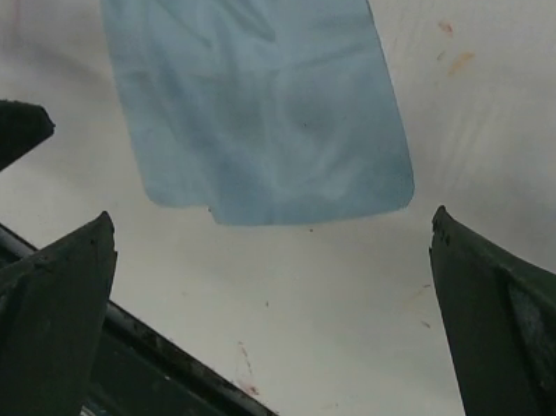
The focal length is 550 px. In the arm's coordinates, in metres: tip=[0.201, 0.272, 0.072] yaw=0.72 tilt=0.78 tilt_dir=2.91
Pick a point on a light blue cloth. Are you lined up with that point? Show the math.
Light blue cloth: pixel (254, 88)
Spot straight below the gripper: (358, 174)
Error right in the picture ≈ -0.042 m
Error up in the picture ≈ 0.029 m
Picture right, in the arm's axes = (cos(yaw), sin(yaw)) = (cos(0.72), sin(0.72)) = (0.752, 0.659)
Picture up, in the arm's axes = (-sin(yaw), cos(yaw)) = (-0.659, 0.752)
Move = error right × picture right + error up × picture up = -0.042 × (0.752, 0.659) + 0.029 × (-0.659, 0.752) = (-0.051, -0.006) m
Target = tip + move = (0.201, 0.272) + (-0.051, -0.006) = (0.150, 0.266) m
Length of the move = √((-0.051)² + (-0.006)²) = 0.051 m
Lined up (within 0.02 m)? 0.051 ≥ 0.02, so no
